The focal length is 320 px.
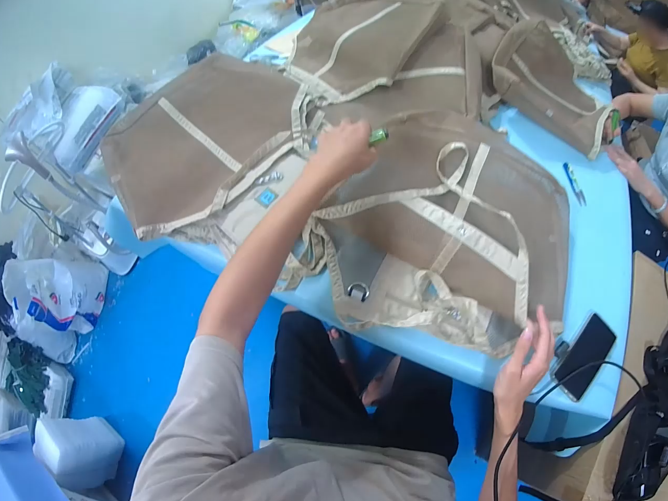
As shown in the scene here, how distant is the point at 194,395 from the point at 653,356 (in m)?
0.839

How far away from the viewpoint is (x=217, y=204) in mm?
561

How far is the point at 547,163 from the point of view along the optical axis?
23.79 inches

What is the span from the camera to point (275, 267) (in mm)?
389

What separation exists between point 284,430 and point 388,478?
23.3cm

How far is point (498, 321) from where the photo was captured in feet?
1.516

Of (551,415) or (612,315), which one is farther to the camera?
(551,415)

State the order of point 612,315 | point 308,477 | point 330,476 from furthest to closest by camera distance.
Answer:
point 612,315, point 330,476, point 308,477

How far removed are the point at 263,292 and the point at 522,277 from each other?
374mm

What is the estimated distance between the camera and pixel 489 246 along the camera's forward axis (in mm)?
464

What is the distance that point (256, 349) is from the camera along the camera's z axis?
1.224 metres

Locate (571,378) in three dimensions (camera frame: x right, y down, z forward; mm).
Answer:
(389, 209, 392)

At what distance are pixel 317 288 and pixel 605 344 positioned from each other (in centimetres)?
54.1

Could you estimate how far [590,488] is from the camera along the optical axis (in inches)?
12.60

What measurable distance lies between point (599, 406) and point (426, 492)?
359 mm

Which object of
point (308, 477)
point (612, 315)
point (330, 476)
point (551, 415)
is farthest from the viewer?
point (551, 415)

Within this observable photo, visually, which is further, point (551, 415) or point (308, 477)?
point (551, 415)

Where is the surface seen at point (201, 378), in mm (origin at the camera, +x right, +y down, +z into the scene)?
(-136, 122, 281)

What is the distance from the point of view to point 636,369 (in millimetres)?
408

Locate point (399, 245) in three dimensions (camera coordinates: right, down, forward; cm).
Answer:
(11.1, -0.9, 53.8)

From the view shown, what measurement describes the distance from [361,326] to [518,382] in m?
0.243

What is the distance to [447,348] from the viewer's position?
0.442 m
